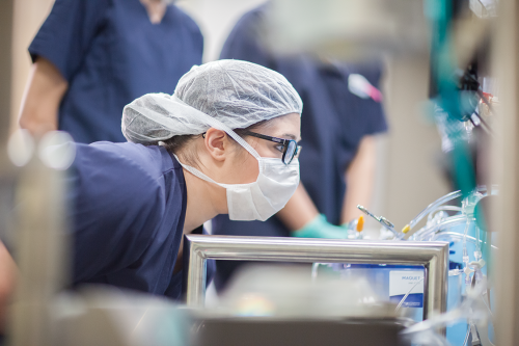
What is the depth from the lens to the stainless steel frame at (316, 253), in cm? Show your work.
Opposite edges: (186, 271), (448, 278)
True span across the view ≈ 36.5 cm
Span in the image = √((448 − 186)² + (278 − 271)²) = 262 px
Focal length ≈ 2180 px
Distance from the camera = focal length × true span / span in the image = 2180 × 36.5 / 262 = 303.7 cm
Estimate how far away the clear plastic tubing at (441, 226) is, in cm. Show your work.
Opposite edges: (409, 237), (465, 222)
True span across the view ≈ 8.4 cm
Span in the image = √((465 − 409)² + (237 − 222)²) = 58 px
Distance from the camera = focal length × true span / span in the image = 2180 × 8.4 / 58 = 315.7 cm
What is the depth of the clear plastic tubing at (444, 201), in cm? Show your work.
Opposite edges: (401, 229), (483, 185)
True span across the view ≈ 13.5 cm
Span in the image = √((483 − 401)² + (229 − 185)²) = 93 px
Distance from the camera = focal length × true span / span in the image = 2180 × 13.5 / 93 = 316.5 cm
